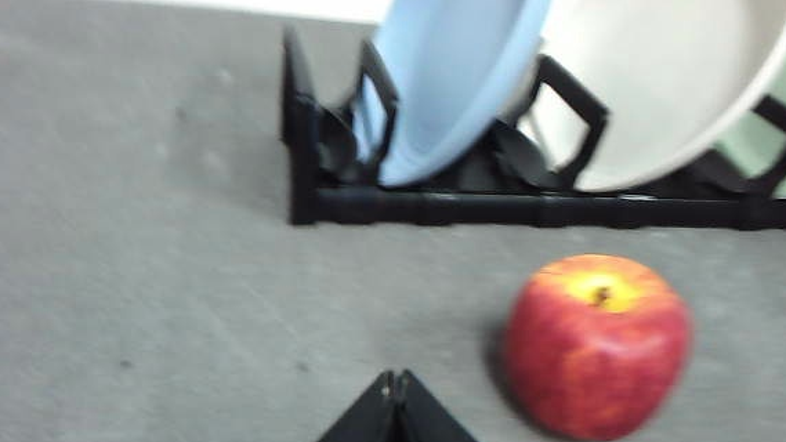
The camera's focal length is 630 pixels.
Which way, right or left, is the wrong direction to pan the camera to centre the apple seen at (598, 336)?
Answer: left
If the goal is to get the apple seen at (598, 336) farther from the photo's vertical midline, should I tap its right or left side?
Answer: left
